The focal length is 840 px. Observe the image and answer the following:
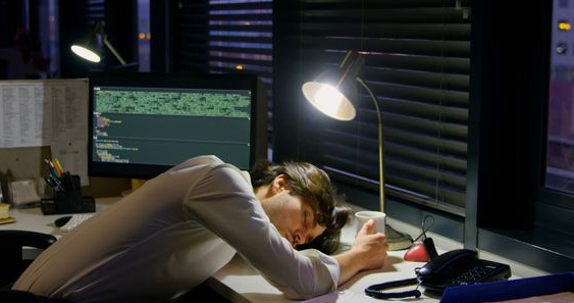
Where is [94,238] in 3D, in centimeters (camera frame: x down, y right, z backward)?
(21, -47, -205)

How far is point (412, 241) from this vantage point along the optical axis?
2.50 metres

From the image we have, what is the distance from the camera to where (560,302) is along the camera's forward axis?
6.22ft

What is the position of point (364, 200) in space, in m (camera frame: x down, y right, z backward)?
(0.17, 0.27, -2.91)

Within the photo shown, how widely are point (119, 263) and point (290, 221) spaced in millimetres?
453

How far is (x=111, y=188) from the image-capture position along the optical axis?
3202mm

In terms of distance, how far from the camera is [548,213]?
2361 mm

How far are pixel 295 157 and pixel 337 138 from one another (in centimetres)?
26

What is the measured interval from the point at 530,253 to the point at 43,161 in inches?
70.3

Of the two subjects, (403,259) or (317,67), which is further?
(317,67)

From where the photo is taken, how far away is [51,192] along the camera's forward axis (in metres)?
3.05

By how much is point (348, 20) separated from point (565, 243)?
118cm

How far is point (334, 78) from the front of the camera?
2396 millimetres

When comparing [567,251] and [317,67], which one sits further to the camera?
[317,67]

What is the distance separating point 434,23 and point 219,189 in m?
1.02

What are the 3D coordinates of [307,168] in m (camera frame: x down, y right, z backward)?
(0.05, 0.06, -2.32)

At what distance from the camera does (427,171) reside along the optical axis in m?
2.69

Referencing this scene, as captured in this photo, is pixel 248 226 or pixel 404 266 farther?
pixel 404 266

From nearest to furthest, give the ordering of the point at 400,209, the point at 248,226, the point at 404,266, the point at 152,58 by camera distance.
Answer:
1. the point at 248,226
2. the point at 404,266
3. the point at 400,209
4. the point at 152,58

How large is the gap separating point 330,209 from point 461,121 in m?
0.56

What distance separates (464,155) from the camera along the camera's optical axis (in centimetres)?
254

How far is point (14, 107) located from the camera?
3011mm

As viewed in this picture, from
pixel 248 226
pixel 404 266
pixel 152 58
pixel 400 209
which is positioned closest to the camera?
pixel 248 226
